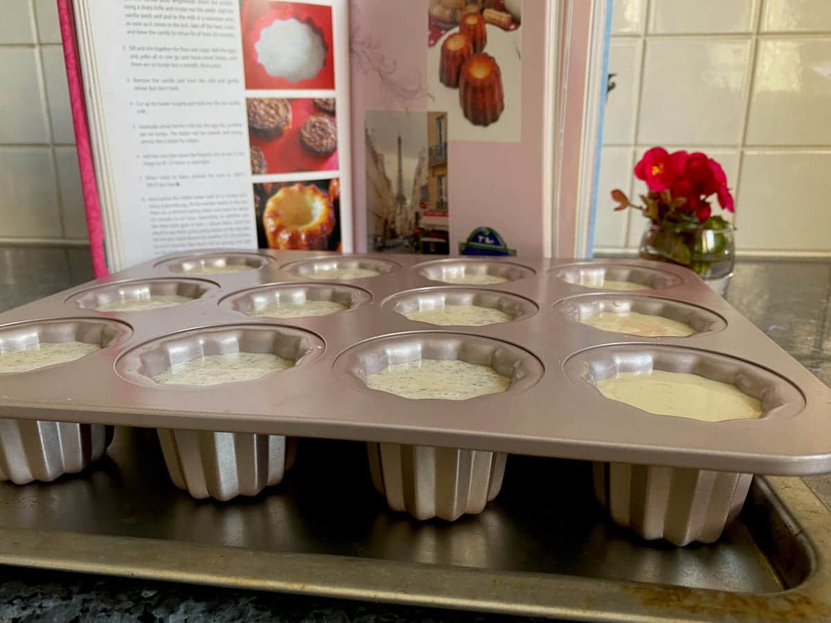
Taking its longest dimension, the photo of eiffel tower at [410, 185] measures about 7.6 cm.
Side to side, the width of the photo of eiffel tower at [410, 185] is about 4.3 cm.
The physical width of the photo of canelé at [292, 134] comes out to 4.7 cm.
The picture puts the photo of eiffel tower at [410, 185] at a depth of 53.8 cm.
